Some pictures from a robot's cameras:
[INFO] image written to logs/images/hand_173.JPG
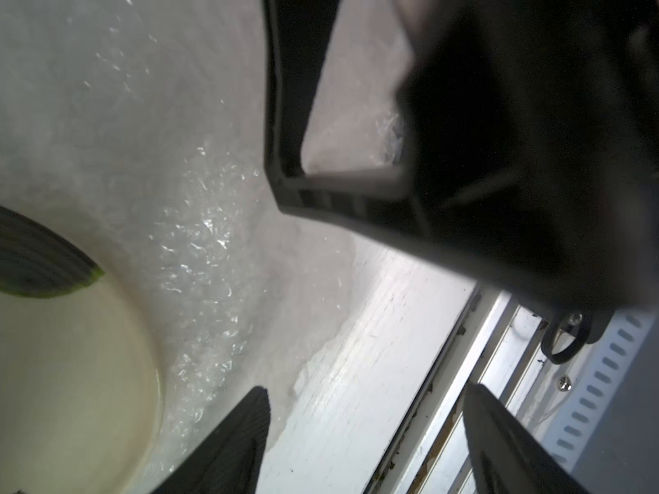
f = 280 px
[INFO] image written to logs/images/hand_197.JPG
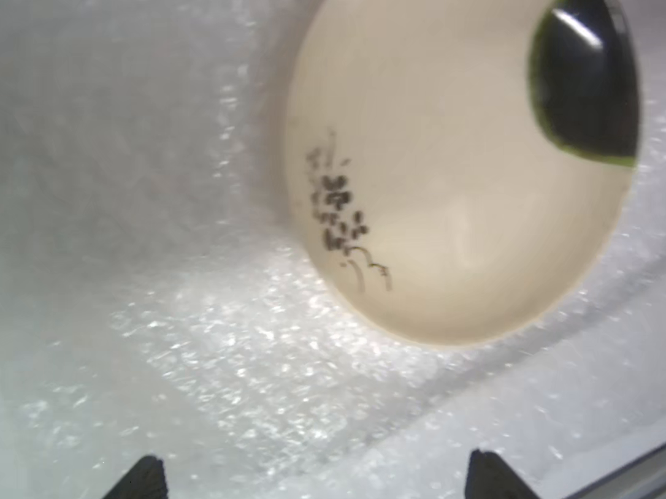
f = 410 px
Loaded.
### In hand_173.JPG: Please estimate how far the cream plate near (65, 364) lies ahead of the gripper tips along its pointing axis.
0.028 m

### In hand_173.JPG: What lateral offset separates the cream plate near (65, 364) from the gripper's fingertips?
left by 0.142 m

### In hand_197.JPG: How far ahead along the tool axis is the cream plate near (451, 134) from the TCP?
0.111 m

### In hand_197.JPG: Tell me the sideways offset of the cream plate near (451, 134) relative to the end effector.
right by 0.054 m

